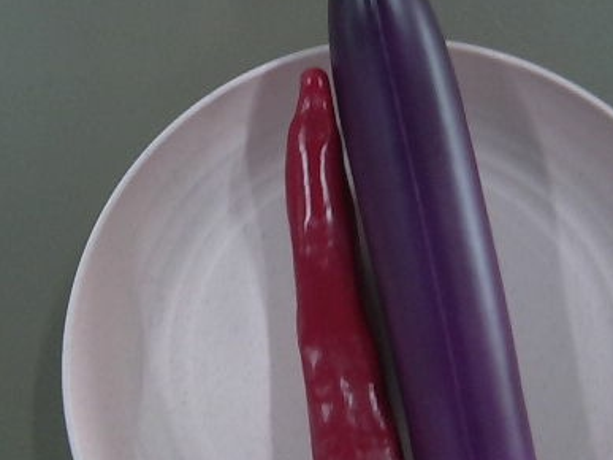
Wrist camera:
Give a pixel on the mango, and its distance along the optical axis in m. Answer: No mango in view.
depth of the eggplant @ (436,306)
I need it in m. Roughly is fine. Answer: 0.22 m.
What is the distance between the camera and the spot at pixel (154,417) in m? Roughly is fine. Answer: 0.25 m.
